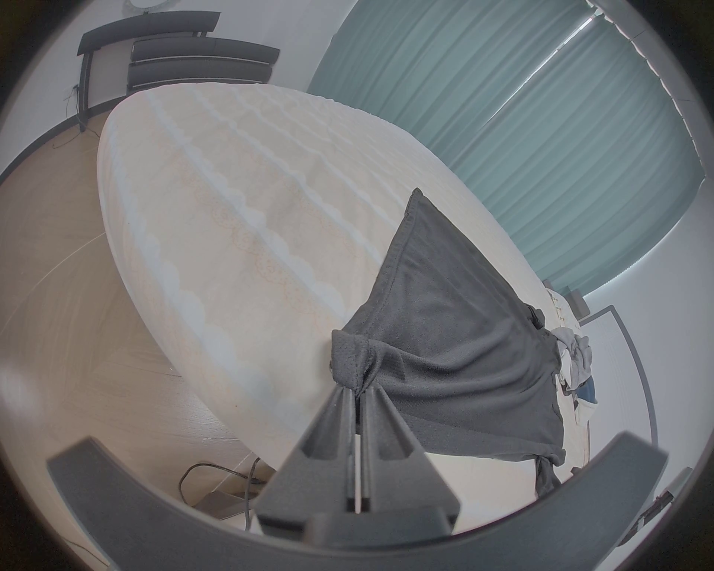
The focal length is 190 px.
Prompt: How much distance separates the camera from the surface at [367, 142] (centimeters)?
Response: Estimated at 39.9 cm.

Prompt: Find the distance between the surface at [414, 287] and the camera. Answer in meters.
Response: Maybe 0.201 m.

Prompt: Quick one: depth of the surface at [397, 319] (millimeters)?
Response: The camera is 165 mm from the surface at [397, 319].

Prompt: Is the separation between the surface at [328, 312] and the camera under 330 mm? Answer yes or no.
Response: Yes.

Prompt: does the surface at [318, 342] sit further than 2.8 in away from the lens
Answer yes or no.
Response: Yes.

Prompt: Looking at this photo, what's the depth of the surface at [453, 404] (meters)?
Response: 0.162 m, roughly.

